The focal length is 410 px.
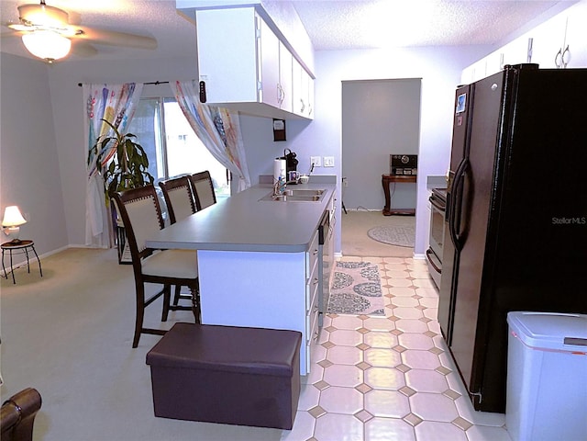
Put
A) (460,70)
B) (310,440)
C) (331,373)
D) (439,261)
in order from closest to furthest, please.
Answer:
(310,440), (331,373), (439,261), (460,70)

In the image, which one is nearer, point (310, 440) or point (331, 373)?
point (310, 440)

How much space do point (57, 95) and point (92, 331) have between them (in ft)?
10.5

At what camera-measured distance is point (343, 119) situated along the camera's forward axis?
276 inches

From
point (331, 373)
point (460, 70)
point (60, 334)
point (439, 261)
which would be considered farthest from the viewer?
point (460, 70)

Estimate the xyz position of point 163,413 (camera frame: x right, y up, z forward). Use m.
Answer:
(-0.62, -0.92, 1.95)

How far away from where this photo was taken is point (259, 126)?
175 inches

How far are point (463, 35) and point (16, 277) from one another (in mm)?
4889

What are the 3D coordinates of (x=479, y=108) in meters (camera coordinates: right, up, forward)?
(0.93, 0.56, 2.03)

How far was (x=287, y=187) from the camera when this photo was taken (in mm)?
4008

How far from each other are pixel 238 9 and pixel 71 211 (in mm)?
3991

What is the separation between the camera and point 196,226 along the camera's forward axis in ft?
7.63

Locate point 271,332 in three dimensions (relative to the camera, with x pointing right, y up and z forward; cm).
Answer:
(-11, -55, 201)

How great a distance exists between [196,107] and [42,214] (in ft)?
7.13

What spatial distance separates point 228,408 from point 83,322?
1782mm

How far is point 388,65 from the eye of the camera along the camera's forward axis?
13.7ft

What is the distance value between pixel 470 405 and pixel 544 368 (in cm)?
55

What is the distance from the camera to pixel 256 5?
202 cm

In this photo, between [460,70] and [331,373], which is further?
[460,70]

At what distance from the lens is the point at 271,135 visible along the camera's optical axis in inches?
174

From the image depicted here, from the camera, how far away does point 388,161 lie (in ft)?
23.2

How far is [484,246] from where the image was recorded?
186cm

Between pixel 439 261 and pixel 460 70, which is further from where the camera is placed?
pixel 460 70
